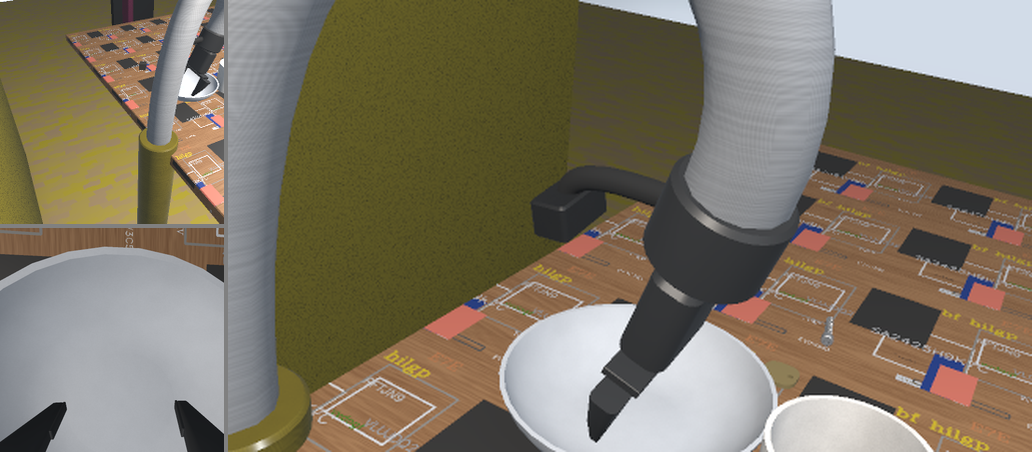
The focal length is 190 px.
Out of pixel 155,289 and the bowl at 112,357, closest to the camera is pixel 155,289.
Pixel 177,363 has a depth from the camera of 12.2 centimetres.
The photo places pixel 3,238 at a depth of 12.1 centimetres.
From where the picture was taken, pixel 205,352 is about 11.2 centimetres away.
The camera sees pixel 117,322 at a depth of 11.6 centimetres.
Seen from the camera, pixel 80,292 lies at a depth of 10.1 centimetres.
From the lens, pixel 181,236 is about 11.9 centimetres away.
